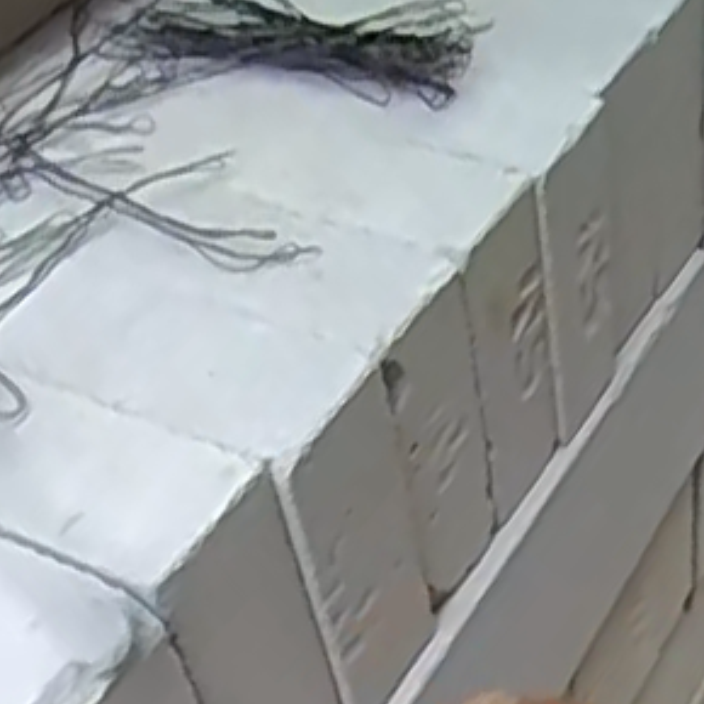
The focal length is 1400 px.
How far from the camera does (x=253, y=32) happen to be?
829 millimetres

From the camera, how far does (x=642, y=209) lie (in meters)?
0.83

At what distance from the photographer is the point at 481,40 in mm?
781

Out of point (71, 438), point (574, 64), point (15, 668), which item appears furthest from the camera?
point (574, 64)

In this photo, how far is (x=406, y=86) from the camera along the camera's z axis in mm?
768

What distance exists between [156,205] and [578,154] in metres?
0.22

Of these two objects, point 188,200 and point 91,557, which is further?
point 188,200

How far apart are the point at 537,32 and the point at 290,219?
200 mm

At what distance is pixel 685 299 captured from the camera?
0.93 metres

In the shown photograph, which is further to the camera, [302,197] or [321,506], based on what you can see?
[302,197]

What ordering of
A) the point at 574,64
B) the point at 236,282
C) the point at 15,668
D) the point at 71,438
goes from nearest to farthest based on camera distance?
the point at 15,668 < the point at 71,438 < the point at 236,282 < the point at 574,64

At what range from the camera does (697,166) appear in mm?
907

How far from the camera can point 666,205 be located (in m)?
0.87

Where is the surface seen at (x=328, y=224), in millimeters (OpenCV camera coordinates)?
(-11, -62, 686)

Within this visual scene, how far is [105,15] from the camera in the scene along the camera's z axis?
0.88 meters

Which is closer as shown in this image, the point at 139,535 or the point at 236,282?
the point at 139,535

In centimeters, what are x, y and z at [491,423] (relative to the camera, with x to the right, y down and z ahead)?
(7.4, 3.8, 73.8)

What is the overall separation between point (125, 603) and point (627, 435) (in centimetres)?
50.2

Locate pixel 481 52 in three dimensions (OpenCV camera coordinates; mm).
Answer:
(72, -166, 778)

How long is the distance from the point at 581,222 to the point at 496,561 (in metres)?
0.20

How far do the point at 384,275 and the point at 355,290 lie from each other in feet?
0.05

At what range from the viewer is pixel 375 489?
64.6cm

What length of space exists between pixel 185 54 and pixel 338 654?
368 millimetres
